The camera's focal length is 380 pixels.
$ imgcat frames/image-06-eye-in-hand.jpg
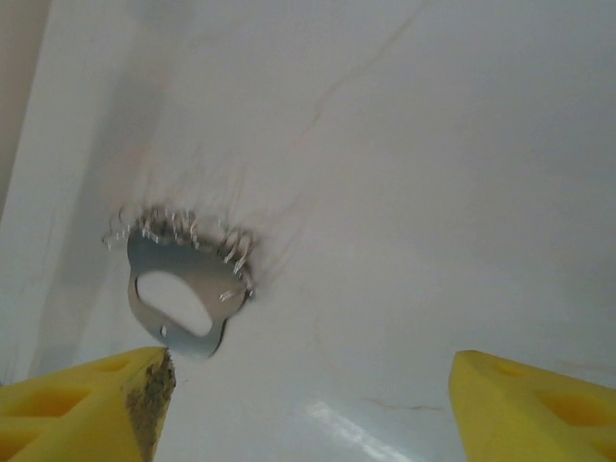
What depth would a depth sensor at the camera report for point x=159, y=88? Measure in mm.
329 millimeters
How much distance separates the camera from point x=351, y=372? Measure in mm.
183 millimeters
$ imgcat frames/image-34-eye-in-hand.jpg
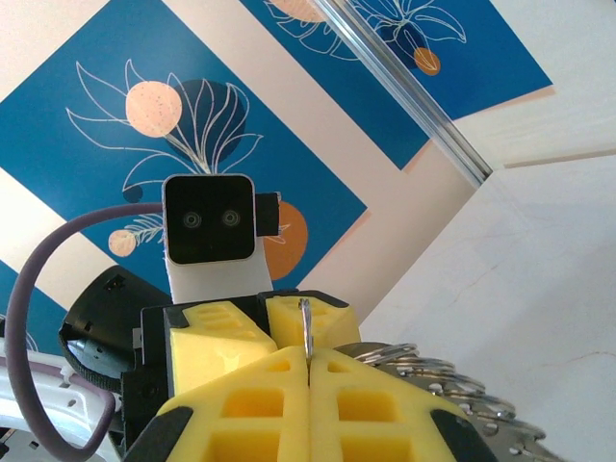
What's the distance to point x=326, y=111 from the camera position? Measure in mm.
767 millimeters
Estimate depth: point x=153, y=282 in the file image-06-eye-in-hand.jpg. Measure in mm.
296 millimeters
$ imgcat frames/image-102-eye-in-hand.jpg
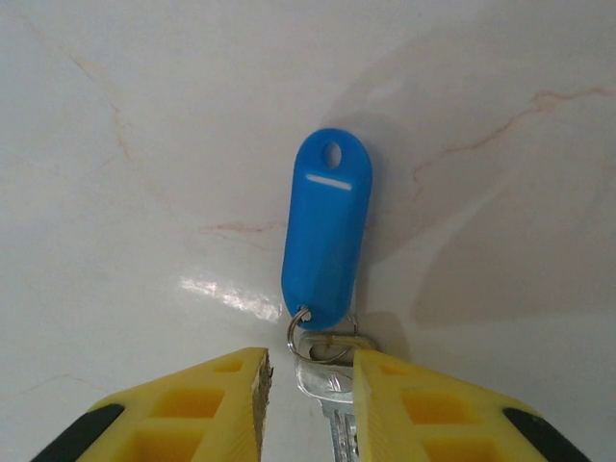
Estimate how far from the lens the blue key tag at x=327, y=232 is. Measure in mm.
85 millimeters
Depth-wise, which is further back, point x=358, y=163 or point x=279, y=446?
point x=279, y=446
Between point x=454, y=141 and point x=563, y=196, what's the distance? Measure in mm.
26 millimeters
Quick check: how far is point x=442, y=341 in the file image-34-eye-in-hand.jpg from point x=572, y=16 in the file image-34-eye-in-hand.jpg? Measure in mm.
440 millimeters
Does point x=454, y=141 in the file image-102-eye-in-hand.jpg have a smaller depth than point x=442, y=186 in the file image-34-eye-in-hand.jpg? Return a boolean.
true
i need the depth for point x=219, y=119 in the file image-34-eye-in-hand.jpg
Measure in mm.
726 millimeters
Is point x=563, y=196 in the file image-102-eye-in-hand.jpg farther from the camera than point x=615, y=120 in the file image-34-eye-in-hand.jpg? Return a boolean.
false
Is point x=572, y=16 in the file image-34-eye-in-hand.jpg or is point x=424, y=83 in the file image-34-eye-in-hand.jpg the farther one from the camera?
point x=424, y=83 in the file image-34-eye-in-hand.jpg
